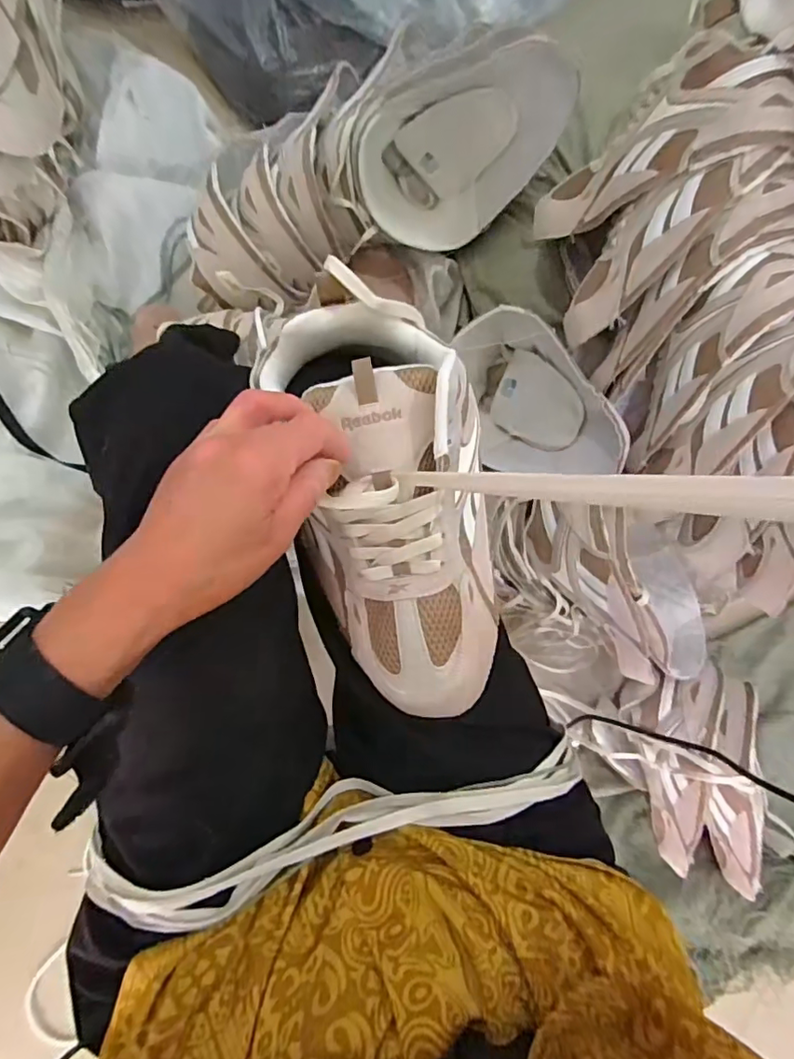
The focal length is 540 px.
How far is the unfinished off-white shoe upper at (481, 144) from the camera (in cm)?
59.3
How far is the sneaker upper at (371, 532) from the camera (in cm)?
32.3
